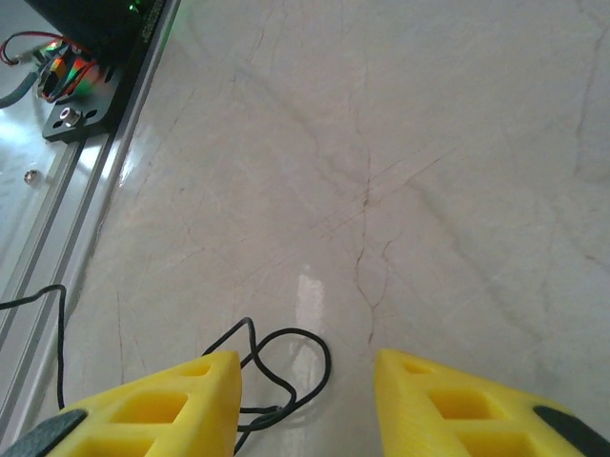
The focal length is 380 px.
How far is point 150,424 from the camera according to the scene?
6.1 cm

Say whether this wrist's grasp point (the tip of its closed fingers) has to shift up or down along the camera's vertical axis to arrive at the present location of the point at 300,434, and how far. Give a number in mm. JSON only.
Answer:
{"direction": "down", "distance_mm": 30}

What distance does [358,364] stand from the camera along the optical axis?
11.9 cm

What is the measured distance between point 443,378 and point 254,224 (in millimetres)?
104

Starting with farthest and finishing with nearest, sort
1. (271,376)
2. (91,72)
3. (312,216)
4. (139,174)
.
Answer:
(91,72) > (139,174) > (312,216) > (271,376)

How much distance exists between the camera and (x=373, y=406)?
112 mm

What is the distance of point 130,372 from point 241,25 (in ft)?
0.67

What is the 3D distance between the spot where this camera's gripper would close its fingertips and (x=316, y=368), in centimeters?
3.3

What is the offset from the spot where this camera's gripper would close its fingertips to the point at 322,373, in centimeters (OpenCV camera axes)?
(0.6, 1.2, 3.0)

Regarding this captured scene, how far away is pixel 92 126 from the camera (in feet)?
0.79

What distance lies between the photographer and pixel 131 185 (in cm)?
21.0

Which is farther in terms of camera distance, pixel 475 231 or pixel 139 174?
pixel 139 174

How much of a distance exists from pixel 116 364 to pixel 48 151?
187 mm

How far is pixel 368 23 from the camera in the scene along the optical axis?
7.18 inches

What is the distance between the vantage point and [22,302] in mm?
206

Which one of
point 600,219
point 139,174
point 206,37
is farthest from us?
point 206,37

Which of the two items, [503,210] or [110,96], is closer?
[503,210]

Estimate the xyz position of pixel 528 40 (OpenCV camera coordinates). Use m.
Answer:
(0.087, -0.072, 0.141)

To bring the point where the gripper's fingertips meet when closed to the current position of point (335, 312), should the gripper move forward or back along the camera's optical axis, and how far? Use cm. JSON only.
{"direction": "forward", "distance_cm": 3.7}

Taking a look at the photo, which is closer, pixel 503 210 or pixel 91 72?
pixel 503 210

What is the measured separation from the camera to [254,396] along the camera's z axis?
12.9cm

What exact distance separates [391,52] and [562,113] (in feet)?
0.25

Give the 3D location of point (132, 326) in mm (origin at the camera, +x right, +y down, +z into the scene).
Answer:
(-75, 43, 166)

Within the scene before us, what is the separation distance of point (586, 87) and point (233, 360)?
14.1 centimetres

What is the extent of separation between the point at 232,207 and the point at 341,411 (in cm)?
9.7

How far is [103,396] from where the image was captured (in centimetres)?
7.0

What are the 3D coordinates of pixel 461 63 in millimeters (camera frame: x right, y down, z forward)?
(65, -67, 150)
